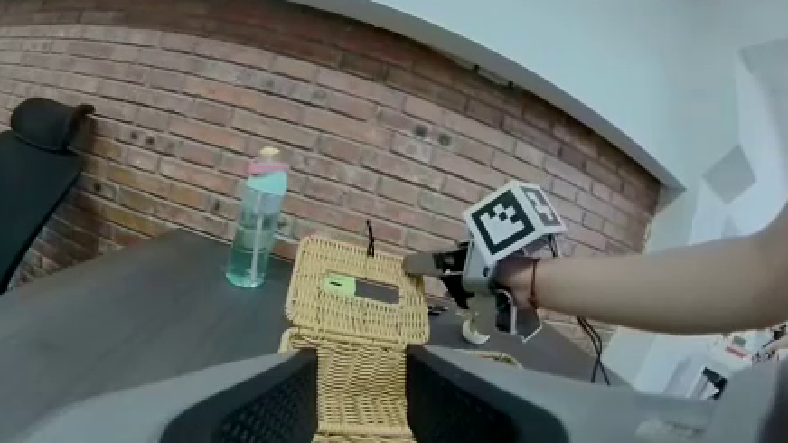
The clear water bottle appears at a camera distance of 48.4 cm.
